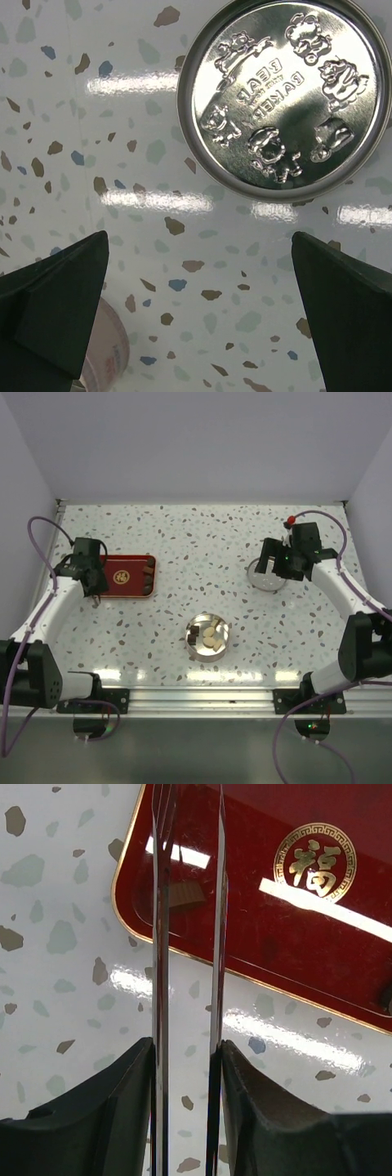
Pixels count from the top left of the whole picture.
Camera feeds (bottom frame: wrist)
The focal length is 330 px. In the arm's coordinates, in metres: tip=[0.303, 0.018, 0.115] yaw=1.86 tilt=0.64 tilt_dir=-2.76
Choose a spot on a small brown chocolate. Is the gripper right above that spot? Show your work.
Small brown chocolate: at (182, 896)
Spot straight below the gripper: (200, 995)
Offset right in the image ≈ -0.011 m
Offset up in the image ≈ 0.069 m
Image right, in the arm's axes = (cos(yaw), sin(yaw)) = (cos(1.86), sin(1.86)) = (-0.285, 0.958)
Image up, in the arm's axes = (-sin(yaw), cos(yaw)) = (-0.958, -0.285)
Move = offset right × image right + offset up × image up = -0.011 × (-0.285, 0.958) + 0.069 × (-0.958, -0.285) = (-0.063, -0.030) m
New position = tip + move = (0.303, 0.018) + (-0.063, -0.030) = (0.240, -0.012) m
Length of the move = √((-0.063)² + (-0.030)²) = 0.070 m
Lined up (within 0.02 m)? 0.070 ≥ 0.02, so no
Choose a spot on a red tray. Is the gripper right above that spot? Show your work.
Red tray: at (267, 945)
Spot straight below the gripper: (200, 995)
Offset right in the image ≈ 0.047 m
Offset up in the image ≈ 0.037 m
Image right, in the arm's axes = (cos(yaw), sin(yaw)) = (cos(1.86), sin(1.86)) = (-0.285, 0.958)
Image up, in the arm's axes = (-sin(yaw), cos(yaw)) = (-0.958, -0.285)
Move = offset right × image right + offset up × image up = 0.047 × (-0.285, 0.958) + 0.037 × (-0.958, -0.285) = (-0.049, 0.034) m
New position = tip + move = (0.303, 0.018) + (-0.049, 0.034) = (0.254, 0.052) m
Length of the move = √((-0.049)² + 0.034²) = 0.060 m
Lined up (within 0.02 m)? 0.060 ≥ 0.02, so no
